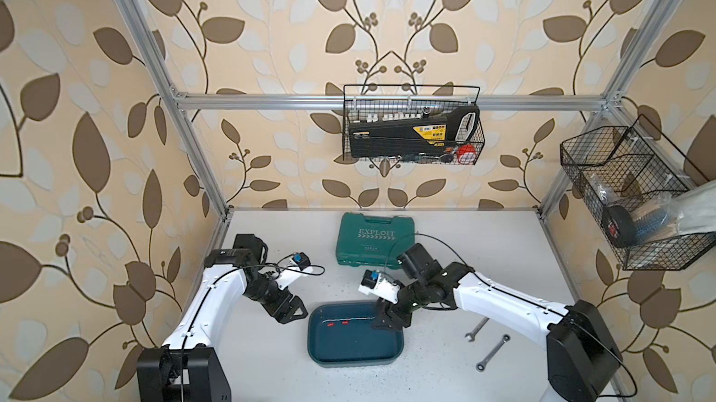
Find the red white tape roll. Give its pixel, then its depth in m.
(467, 153), 0.875 m
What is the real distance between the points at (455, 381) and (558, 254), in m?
0.621
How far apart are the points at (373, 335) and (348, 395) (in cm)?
16.4
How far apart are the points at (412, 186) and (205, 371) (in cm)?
92.1
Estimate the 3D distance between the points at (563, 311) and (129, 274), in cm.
88.8
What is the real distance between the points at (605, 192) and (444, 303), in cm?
44.5
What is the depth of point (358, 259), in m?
1.047
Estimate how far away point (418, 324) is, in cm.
93.1
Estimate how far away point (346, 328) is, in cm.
93.7
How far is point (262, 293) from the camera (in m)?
0.706
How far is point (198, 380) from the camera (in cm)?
42.4
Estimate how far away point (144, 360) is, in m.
0.428
